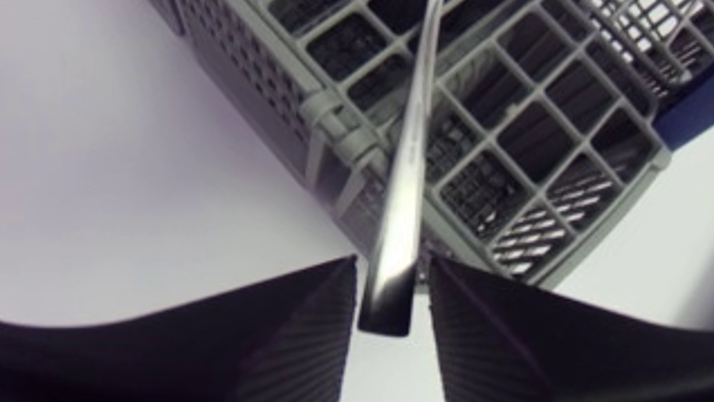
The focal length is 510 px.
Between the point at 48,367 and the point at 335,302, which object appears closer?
the point at 48,367

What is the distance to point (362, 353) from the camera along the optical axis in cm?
21.8

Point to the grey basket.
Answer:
[232, 12]

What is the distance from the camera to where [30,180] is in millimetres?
211

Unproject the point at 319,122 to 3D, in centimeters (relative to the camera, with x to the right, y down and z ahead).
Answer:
(-0.8, -1.7, 11.1)

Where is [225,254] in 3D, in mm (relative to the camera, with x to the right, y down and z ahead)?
(-58, 24, 219)

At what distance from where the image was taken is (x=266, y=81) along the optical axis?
143mm

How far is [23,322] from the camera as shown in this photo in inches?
7.86

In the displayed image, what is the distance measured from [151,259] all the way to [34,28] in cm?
14.2

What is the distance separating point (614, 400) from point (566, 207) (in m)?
0.086

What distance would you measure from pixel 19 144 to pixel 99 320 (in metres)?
0.095

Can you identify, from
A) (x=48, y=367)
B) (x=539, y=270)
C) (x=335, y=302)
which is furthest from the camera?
(x=539, y=270)

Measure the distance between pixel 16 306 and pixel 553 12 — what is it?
25.1cm

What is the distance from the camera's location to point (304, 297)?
7.3 centimetres

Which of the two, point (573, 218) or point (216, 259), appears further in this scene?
point (216, 259)

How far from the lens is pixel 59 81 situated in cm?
22.1

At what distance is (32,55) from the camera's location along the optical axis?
0.221 meters

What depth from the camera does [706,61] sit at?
12.5 cm
